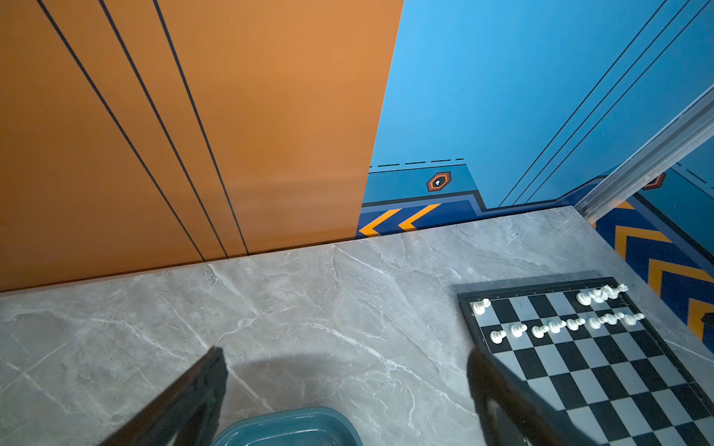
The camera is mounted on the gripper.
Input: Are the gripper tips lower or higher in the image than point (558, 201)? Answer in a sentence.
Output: In the image, the gripper tips appear lower than point (558, 201).
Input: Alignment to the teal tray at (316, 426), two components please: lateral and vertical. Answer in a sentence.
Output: Lining up the fingers on the teal tray means moving them 1.4 in to the left and 10.1 in down.
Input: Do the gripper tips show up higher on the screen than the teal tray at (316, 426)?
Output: Yes.
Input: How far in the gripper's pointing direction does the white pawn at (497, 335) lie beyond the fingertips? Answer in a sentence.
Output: To be level with the white pawn at (497, 335), the gripper must still advance 7.7 in.
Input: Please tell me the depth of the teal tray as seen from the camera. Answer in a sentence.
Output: The photo places the teal tray at a depth of 11.8 in.
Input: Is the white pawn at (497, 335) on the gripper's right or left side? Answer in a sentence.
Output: To center on the white pawn at (497, 335), the arm must translate right.
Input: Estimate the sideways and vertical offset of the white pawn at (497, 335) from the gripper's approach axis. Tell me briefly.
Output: Move 8.8 in to the right and 8.8 in down.
